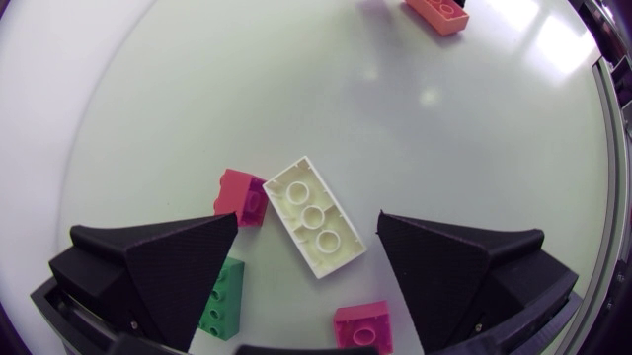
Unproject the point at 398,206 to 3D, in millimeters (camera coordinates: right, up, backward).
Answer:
(57, -29, -128)

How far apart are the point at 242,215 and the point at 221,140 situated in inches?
3.03

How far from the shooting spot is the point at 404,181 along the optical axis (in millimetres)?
131

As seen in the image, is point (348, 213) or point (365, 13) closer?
point (348, 213)

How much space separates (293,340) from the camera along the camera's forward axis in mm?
120

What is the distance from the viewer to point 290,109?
6.45 inches

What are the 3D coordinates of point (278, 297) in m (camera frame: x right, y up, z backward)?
(-0.018, -0.093, -0.132)

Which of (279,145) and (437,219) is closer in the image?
(437,219)

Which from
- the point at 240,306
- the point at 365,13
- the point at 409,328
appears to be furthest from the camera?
the point at 365,13

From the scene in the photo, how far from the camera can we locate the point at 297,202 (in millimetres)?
124

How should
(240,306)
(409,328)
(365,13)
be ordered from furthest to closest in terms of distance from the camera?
(365,13)
(240,306)
(409,328)

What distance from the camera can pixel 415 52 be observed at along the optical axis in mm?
150

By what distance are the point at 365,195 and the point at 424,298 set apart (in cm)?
7.9

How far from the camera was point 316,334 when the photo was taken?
11.8 cm

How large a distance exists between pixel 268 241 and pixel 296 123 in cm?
8.5

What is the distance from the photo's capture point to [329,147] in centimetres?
14.9

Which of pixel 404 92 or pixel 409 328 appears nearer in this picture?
pixel 409 328

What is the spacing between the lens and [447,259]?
54mm

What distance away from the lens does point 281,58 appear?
7.06 inches

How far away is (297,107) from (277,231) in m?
0.089

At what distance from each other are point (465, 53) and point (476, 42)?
2.5cm

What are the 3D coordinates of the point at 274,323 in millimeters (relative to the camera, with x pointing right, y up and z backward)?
(-22, -116, -127)

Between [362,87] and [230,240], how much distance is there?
0.132 m
